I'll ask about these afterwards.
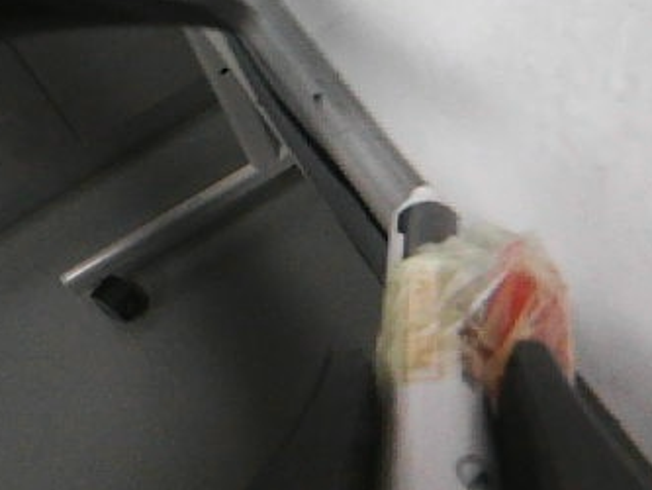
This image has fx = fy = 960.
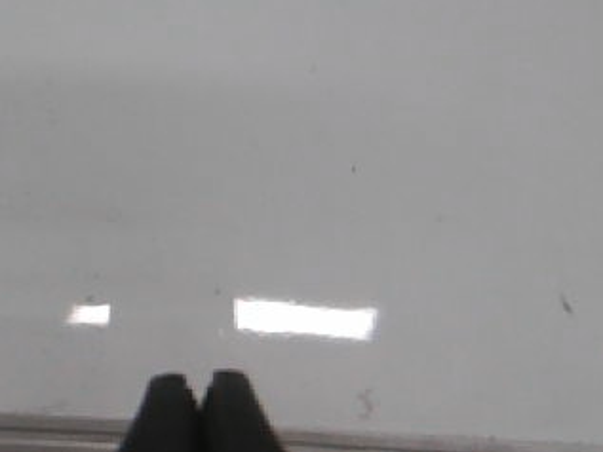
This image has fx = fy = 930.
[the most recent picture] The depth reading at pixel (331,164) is 17 cm.
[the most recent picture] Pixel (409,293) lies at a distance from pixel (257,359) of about 3 cm.
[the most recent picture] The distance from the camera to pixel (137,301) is 16 cm.
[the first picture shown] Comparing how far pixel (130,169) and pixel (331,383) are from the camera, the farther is pixel (130,169).
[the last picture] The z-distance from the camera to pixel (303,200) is 16 cm.
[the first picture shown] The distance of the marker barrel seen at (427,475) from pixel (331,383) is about 2 cm.
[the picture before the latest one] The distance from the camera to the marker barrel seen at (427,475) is 9 cm.
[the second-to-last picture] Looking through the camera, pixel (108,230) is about 142 cm away.
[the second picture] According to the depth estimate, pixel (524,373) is 17 cm from the camera.
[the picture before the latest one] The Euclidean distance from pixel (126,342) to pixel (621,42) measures 118 cm.
